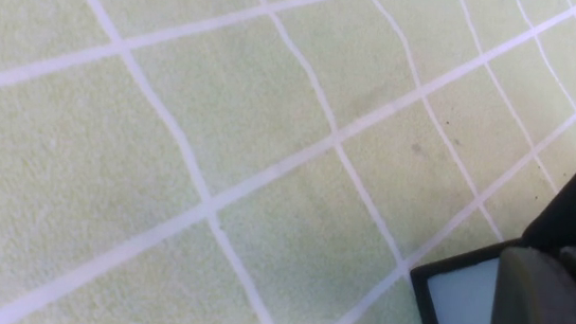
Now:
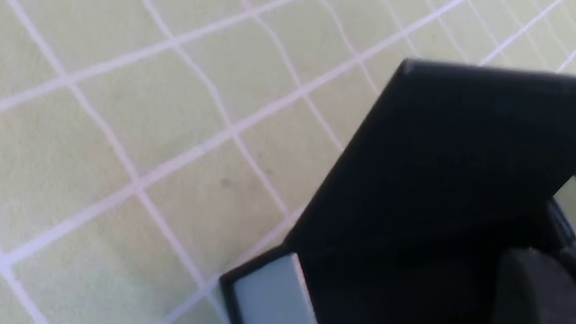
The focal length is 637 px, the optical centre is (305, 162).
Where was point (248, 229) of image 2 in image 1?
[440, 204]
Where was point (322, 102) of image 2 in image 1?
[502, 73]
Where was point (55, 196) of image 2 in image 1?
[259, 137]
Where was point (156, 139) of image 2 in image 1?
[351, 88]
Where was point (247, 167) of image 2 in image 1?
[436, 134]
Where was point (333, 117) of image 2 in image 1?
[513, 91]
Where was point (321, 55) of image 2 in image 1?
[499, 22]
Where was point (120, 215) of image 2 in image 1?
[320, 169]
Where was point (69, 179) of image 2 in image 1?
[272, 120]
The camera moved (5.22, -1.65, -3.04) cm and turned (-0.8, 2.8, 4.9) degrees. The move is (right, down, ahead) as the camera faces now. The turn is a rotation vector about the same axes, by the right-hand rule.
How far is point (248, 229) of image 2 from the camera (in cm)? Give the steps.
In image 1: (440, 204)
Lens distortion: small
With the camera's turn undone = (440, 204) rotated by (0.8, -2.8, -4.9) degrees = (410, 184)
Parallax in x = 410 - 248 = 162 px
Pixels from centre = 410 - 305 = 105 px
Depth = (focal length · move right - pixels from centre · move ahead) / parallax = (637 · 5.22 - 105 · (-3.04)) / 162 = (3325.14 - (-319.2)) / 162 = 3644.34 / 162 = 22.5 cm
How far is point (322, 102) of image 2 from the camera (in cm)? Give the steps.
In image 1: (502, 73)
Lens distortion: small
With the camera's turn undone = (502, 73) rotated by (0.8, -2.8, -4.9) degrees = (460, 50)
Parallax in x = 460 - 322 = 138 px
Pixels from centre = 460 - 305 = 155 px
Depth = (focal length · move right - pixels from centre · move ahead) / parallax = (637 · 5.22 - 155 · (-3.04)) / 138 = (3325.14 - (-471.2)) / 138 = 3796.34 / 138 = 27.5 cm
